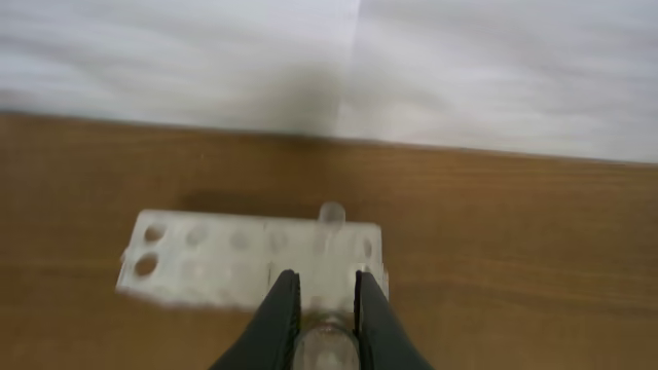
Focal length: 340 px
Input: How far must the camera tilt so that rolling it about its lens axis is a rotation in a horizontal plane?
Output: 27 degrees
